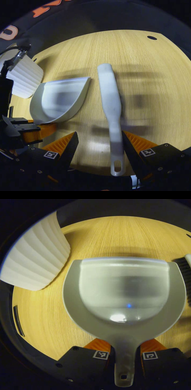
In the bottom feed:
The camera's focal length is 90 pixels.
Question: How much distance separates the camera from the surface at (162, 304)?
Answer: 115 millimeters

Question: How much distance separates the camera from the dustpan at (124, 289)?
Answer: 146 millimeters

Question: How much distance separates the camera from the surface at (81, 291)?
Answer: 170 millimeters

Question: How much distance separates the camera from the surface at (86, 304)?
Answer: 162 millimeters

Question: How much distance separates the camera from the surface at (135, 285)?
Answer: 140 millimeters

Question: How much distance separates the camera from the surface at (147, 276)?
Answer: 133 millimeters

